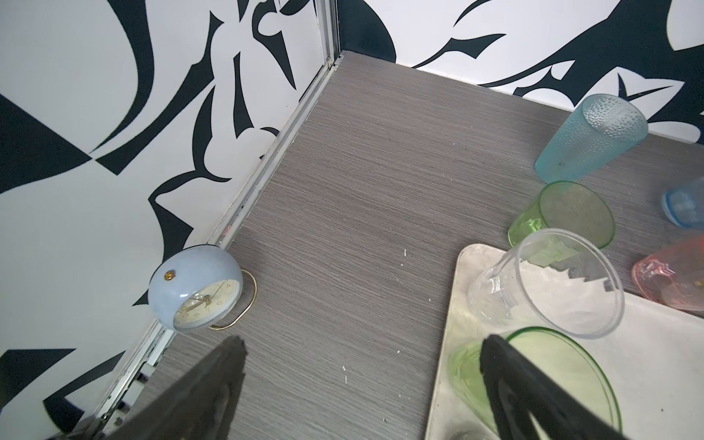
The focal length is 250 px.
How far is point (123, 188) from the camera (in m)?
0.27
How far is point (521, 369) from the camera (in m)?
0.07
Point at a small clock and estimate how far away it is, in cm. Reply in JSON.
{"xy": [194, 294], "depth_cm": 24.9}
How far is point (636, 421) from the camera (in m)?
0.27
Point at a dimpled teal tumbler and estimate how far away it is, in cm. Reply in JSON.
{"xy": [614, 118], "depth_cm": 33.3}
